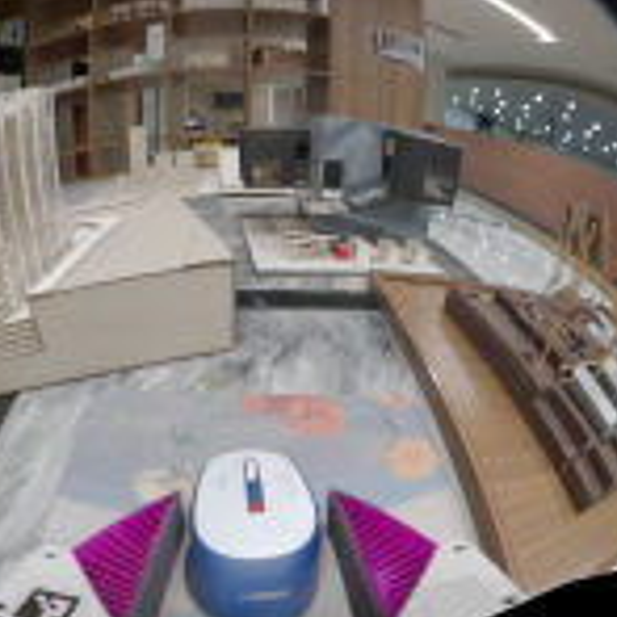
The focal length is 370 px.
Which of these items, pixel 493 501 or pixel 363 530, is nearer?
pixel 363 530

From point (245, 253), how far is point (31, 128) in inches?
14.09

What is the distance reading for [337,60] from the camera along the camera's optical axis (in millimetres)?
2144

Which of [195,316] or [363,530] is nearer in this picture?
[363,530]

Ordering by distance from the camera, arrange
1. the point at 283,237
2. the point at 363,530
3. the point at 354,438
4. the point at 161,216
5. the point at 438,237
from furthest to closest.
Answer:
the point at 438,237 → the point at 283,237 → the point at 161,216 → the point at 354,438 → the point at 363,530

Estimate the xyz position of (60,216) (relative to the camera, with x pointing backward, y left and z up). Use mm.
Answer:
(-294, 237, 101)

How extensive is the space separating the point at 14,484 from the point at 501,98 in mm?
7603

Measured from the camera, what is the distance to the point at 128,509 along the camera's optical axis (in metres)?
0.17

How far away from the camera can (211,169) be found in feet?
4.33

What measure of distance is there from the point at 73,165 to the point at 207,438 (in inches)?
141.13

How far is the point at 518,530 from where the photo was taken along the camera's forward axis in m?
0.18

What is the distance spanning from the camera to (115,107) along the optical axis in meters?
2.24

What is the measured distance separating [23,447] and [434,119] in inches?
291.04

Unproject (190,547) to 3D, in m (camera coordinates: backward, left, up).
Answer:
(-0.135, 0.050, -0.108)

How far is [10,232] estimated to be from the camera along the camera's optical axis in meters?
0.21

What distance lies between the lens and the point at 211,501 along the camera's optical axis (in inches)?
5.98

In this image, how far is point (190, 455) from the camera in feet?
0.72

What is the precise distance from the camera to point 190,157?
130.4cm

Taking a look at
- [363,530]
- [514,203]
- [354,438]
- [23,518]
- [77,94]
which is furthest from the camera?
[514,203]

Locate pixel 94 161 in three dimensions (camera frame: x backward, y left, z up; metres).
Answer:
(-2.075, 1.404, 1.076)

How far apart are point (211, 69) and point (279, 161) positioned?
2218 millimetres

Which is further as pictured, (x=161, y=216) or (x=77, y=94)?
(x=77, y=94)

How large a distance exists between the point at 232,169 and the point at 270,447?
963 mm
